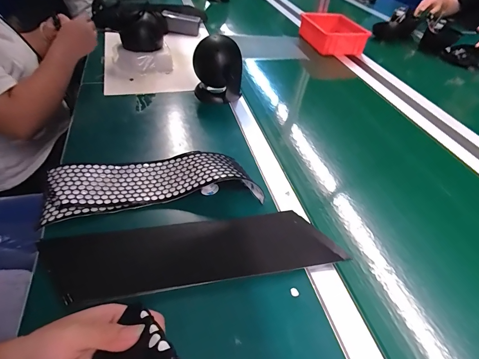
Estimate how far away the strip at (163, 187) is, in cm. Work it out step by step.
Edge pixels: (40, 217), (264, 193)
Physical size ≈ 37.2 cm
Apparent size = √((264 − 40)² + (217 − 193)²) = 225 px
Focal length ≈ 300 px
Distance = focal length × physical size / apparent size = 300 × 37.2 / 225 = 49.6 cm
